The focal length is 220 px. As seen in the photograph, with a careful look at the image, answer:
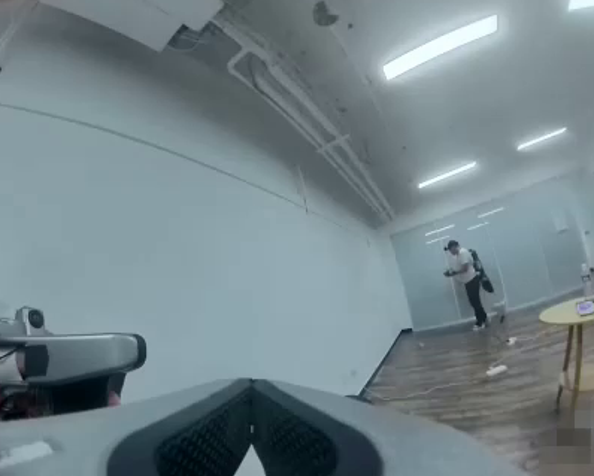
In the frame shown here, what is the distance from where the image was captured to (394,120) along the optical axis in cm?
332.9

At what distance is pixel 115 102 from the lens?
835mm

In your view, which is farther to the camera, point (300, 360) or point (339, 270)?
point (339, 270)

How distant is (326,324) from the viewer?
182.8 cm

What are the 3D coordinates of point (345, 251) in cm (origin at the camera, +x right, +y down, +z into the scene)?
(60.9, 16.2, 283.5)

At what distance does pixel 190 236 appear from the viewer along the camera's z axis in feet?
3.261

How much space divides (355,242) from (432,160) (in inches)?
109.75

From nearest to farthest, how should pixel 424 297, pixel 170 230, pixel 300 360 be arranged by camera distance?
pixel 170 230
pixel 300 360
pixel 424 297

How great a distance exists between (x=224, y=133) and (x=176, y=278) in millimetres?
1176

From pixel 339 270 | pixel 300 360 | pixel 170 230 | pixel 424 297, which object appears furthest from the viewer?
pixel 424 297

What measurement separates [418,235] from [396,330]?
6.790 ft

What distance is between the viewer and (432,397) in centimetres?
162.7

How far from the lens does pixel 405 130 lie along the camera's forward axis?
3.590m

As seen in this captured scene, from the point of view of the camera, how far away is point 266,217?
63.54 inches

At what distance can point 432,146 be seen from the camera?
13.535ft

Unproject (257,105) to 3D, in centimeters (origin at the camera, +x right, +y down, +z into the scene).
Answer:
(-37.1, -140.1, 219.2)

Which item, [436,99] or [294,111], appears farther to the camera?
[436,99]

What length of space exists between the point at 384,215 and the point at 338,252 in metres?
2.456

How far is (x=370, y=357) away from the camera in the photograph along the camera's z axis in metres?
2.520

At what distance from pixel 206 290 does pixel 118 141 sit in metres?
0.822

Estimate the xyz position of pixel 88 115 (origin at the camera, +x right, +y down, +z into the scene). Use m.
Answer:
(-0.889, -0.589, 0.692)

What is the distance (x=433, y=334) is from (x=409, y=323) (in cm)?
76.8

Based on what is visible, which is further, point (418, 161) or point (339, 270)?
point (418, 161)
